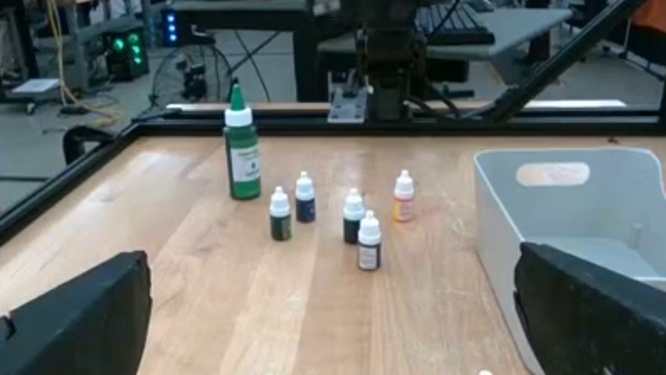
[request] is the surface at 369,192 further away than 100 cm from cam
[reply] No
